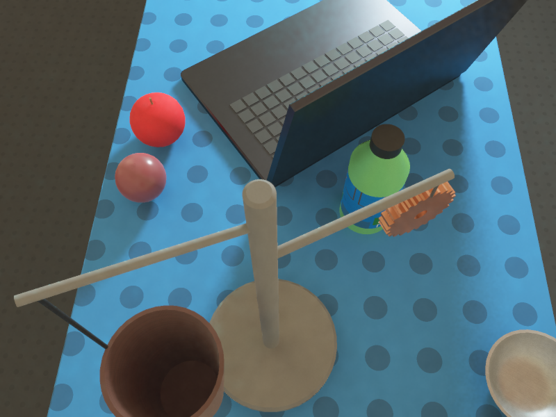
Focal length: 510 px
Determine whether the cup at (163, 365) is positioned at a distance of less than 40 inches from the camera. Yep
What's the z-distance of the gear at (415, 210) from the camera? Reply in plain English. It's about 14.3 inches away.
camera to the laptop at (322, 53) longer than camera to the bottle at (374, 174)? Yep
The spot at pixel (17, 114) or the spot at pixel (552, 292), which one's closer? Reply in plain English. That would be the spot at pixel (552, 292).
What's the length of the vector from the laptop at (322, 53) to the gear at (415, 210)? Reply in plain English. About 15.3 inches.
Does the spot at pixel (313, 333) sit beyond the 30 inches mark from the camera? Nope
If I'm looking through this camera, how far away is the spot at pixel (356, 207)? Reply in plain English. 21.0 inches.
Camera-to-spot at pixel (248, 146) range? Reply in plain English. That's 24.4 inches.
